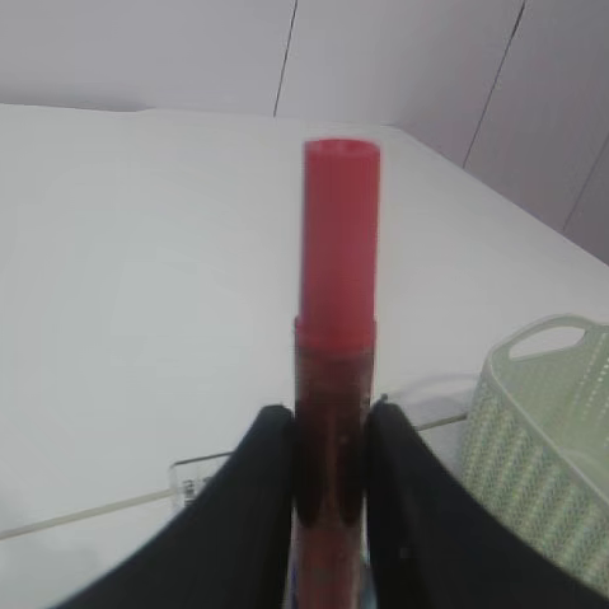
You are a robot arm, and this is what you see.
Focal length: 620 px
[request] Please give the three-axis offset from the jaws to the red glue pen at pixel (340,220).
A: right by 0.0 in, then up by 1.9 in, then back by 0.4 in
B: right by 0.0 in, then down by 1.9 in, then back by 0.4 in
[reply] A
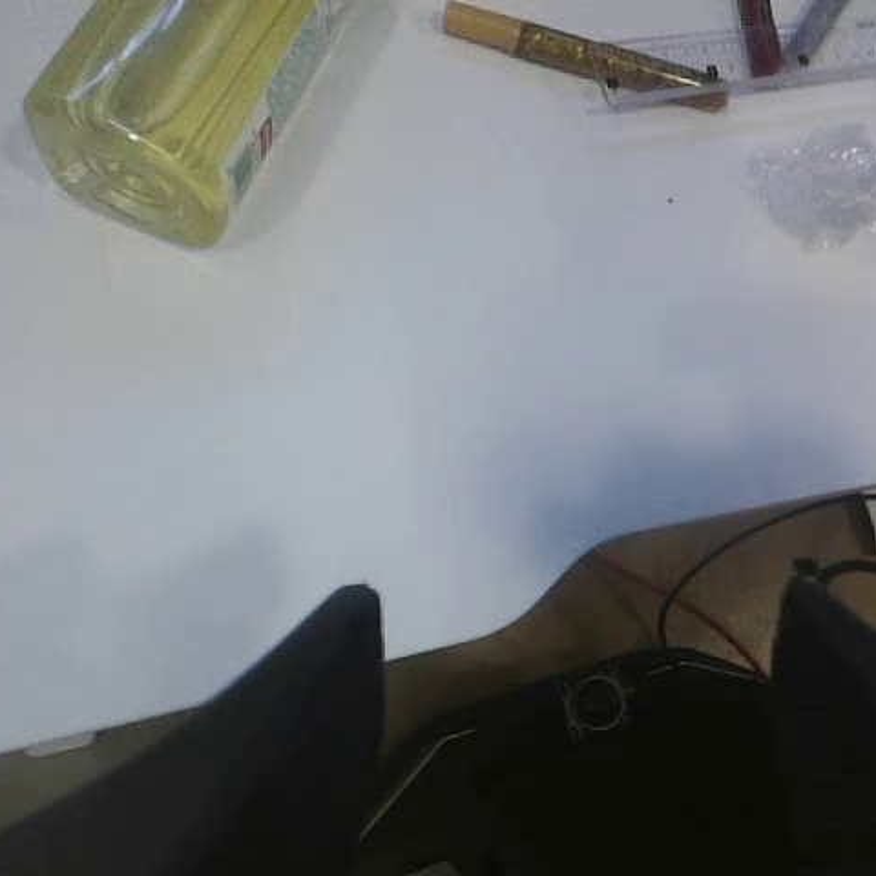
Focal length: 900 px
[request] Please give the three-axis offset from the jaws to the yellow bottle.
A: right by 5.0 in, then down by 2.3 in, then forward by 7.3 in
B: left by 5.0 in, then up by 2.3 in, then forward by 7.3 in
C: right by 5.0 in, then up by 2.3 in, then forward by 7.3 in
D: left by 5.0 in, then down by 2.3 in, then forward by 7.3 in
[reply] B
